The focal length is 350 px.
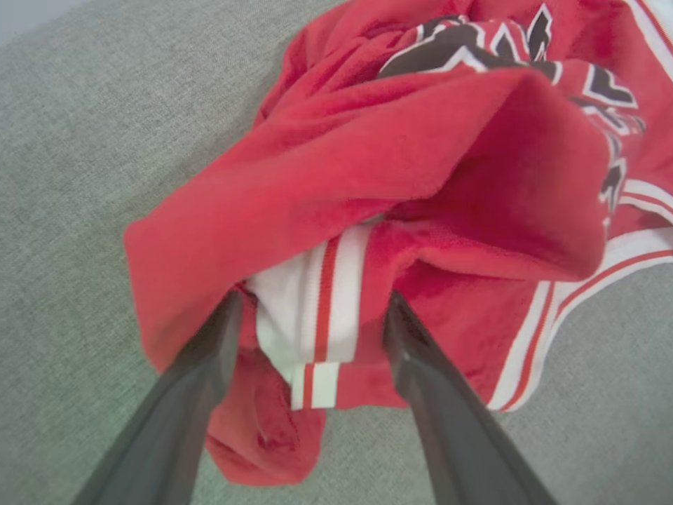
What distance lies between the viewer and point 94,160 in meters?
0.146

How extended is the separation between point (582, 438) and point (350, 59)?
8.57 inches

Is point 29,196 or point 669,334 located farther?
point 669,334

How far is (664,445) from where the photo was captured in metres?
0.203

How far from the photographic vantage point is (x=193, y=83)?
6.18 inches

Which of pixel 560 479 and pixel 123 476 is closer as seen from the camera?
pixel 123 476

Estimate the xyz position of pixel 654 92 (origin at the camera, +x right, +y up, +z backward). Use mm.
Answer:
(169, 85, -181)

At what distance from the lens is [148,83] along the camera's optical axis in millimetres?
152

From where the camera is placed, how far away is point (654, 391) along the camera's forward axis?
20.1cm

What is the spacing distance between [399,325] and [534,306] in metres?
0.083

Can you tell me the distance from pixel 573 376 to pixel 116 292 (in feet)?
0.741

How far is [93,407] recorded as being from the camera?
0.430ft

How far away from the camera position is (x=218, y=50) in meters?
0.161

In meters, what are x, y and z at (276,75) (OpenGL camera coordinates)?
(-0.029, 0.087, -0.163)

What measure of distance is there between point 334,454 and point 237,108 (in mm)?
164

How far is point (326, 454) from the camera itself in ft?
0.489

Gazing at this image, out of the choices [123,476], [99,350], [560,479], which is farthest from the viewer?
[560,479]

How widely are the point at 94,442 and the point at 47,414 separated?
0.072ft

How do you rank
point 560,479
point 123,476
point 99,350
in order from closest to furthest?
point 123,476, point 99,350, point 560,479

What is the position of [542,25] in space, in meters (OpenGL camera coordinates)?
(0.104, 0.115, -0.172)

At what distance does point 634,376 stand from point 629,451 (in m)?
0.041

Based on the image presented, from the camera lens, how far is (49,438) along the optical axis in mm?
126

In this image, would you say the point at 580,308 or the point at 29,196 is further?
the point at 580,308
